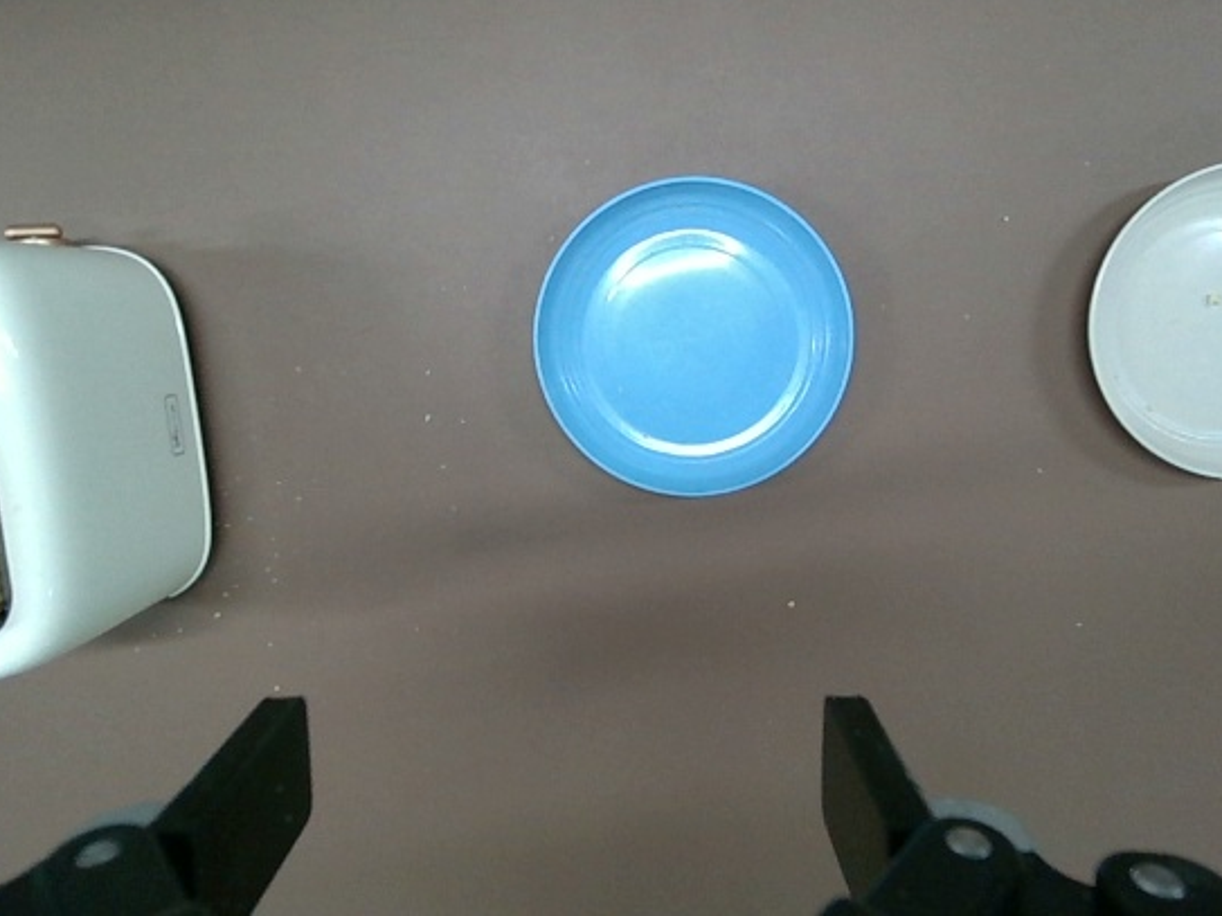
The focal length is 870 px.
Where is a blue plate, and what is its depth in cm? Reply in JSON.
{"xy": [694, 336], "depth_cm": 56.1}
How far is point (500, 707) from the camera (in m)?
0.590
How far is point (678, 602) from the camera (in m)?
0.582
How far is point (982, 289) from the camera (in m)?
0.560
